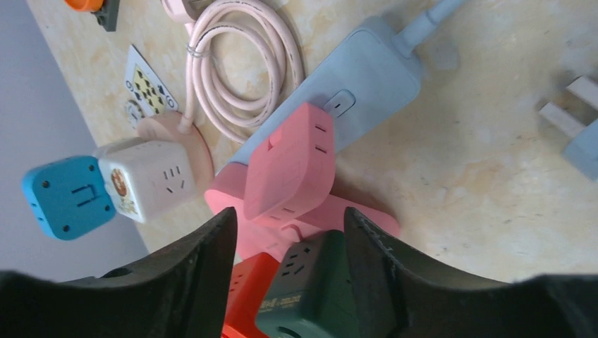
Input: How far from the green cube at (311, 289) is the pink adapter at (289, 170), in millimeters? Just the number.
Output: 62
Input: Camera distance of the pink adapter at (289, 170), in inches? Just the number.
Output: 5.8
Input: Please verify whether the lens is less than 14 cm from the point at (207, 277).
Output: yep
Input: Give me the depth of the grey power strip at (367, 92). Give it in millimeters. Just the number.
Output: 152
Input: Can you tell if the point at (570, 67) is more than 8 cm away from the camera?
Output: yep
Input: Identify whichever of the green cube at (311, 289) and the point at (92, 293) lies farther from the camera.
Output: green cube at (311, 289)
